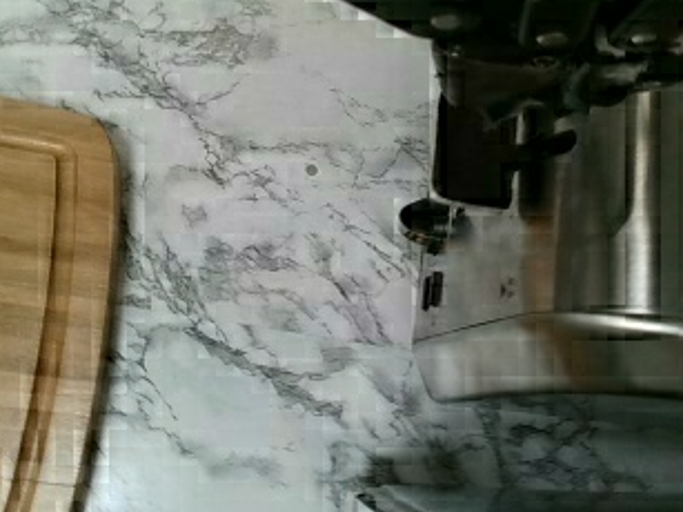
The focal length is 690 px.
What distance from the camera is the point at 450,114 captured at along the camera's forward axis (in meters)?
0.215

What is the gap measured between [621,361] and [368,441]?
0.589 feet

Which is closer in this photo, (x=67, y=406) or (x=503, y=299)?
(x=503, y=299)

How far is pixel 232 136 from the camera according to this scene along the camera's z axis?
36.6 centimetres

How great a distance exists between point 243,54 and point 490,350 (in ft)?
0.740

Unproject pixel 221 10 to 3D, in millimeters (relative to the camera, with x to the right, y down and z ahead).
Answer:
(-65, -134, 379)

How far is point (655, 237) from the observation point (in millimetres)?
188

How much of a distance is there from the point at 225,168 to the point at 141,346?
3.88 inches

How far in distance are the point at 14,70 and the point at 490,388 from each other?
0.282 m

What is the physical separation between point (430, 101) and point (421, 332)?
0.142m

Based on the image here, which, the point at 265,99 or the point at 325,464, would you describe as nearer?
the point at 325,464

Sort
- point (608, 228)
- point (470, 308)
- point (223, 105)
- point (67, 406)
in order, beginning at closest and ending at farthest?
point (608, 228)
point (470, 308)
point (67, 406)
point (223, 105)

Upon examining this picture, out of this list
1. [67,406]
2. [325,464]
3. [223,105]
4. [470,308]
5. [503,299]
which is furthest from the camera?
[223,105]

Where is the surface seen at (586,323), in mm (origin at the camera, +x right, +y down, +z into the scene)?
(71, 20, 194)

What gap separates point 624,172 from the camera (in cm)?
19.4

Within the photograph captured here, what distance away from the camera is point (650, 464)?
36.3 centimetres

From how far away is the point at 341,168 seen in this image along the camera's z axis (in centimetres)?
37.1

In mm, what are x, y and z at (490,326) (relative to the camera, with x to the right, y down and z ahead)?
(50, 24, 230)

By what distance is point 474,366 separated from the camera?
0.830ft

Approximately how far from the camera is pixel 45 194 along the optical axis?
330 millimetres

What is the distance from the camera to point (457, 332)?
0.866 ft

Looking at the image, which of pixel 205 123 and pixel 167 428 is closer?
pixel 167 428

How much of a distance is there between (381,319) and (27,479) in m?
0.174
